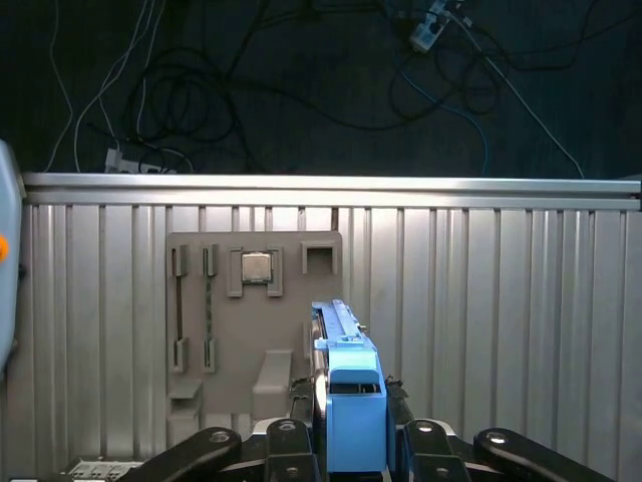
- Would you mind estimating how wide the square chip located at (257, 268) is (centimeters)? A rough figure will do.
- 3 centimeters
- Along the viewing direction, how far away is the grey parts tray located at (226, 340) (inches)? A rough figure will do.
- 18 inches
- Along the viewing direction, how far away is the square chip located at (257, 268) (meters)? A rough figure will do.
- 0.46 meters
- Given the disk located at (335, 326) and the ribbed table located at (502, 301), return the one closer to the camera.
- the disk
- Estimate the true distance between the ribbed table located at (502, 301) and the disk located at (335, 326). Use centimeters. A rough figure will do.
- 37 centimeters
